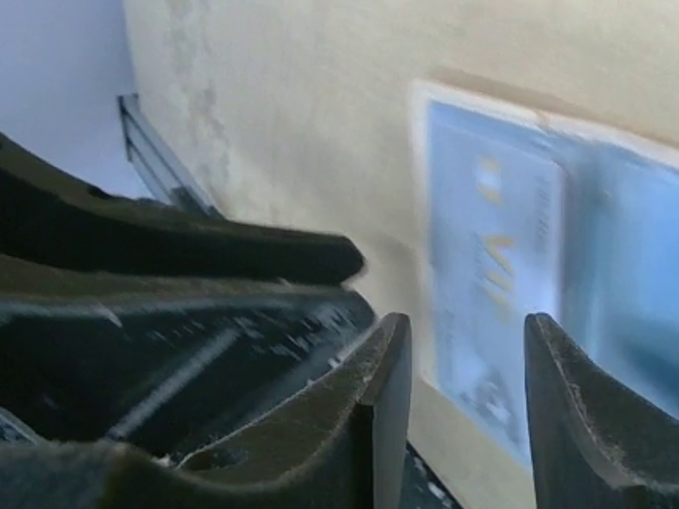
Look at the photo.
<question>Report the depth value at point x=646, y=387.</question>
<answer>The depth is 14.8 centimeters.</answer>
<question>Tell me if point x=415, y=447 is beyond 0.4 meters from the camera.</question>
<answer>no</answer>
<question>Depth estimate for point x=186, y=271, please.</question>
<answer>21.9 centimeters or so.</answer>
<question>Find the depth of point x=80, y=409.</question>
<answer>The camera is 18.7 centimeters from point x=80, y=409.</answer>
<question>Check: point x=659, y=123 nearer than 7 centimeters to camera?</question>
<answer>no</answer>
